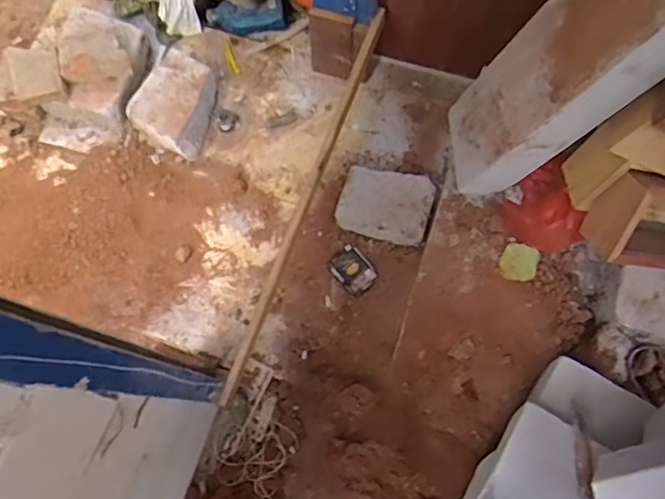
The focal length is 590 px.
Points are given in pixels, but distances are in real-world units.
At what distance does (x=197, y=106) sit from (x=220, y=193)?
20.7 centimetres

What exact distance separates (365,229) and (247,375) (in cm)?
41.5

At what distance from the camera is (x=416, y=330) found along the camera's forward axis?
48.06 inches

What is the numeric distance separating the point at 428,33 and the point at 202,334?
0.828 m

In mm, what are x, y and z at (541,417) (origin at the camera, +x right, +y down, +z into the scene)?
(326, 262, 919)

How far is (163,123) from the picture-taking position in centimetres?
133.9

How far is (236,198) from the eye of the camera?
139.4 cm

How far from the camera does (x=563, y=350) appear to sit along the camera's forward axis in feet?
3.904

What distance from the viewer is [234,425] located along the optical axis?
1259 mm

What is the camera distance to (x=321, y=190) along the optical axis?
138.5cm

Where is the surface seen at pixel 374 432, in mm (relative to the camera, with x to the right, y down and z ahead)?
(80, 349, 1126)

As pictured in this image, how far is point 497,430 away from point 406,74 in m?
0.838

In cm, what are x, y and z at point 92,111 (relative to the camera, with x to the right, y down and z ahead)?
(-56.5, -32.5, 138.6)

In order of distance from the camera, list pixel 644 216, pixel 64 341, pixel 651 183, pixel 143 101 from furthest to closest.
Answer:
pixel 143 101 → pixel 644 216 → pixel 651 183 → pixel 64 341

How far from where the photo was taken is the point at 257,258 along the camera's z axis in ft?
4.486

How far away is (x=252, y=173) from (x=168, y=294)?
34.9 cm

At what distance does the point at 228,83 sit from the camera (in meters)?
1.473

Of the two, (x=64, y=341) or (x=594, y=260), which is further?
(x=594, y=260)

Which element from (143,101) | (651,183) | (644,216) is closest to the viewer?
(651,183)

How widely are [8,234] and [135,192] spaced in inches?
11.96

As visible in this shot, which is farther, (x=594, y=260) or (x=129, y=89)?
(x=129, y=89)

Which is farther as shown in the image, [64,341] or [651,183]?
[651,183]

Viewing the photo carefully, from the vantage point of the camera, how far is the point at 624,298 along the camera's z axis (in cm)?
115.2
